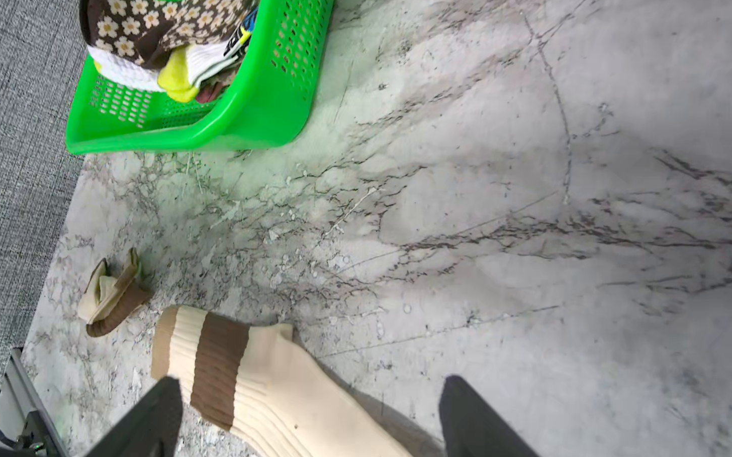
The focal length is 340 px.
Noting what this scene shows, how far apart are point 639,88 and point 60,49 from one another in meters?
0.891

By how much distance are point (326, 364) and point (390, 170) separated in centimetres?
13.7

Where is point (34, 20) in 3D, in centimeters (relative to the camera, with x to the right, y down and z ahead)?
(-64.1, -37.6, 53.3)

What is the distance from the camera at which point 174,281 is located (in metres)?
0.353

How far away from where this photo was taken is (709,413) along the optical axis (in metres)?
0.159

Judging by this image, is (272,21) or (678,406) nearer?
(678,406)

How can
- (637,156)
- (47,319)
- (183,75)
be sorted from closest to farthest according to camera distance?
(637,156)
(183,75)
(47,319)

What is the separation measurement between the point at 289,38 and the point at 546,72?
0.168 m

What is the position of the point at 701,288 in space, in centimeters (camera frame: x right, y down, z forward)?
(13.5, 2.2, 16.7)

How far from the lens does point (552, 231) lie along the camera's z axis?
19.5cm

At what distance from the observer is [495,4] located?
0.236 metres

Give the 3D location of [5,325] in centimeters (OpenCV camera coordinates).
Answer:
(-70.1, 18.0, 55.9)

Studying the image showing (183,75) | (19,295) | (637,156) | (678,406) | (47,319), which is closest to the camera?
(678,406)

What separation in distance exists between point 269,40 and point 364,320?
18.3 cm

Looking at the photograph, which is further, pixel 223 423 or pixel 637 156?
pixel 223 423

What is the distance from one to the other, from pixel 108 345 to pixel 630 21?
561 millimetres

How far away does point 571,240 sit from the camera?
0.191 m

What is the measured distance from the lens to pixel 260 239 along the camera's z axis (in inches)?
11.82

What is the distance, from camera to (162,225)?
1.285 ft

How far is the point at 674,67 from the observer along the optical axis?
7.33 inches

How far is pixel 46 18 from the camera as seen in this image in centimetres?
54.9

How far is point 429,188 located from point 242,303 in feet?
0.612

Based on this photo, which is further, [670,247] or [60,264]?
[60,264]
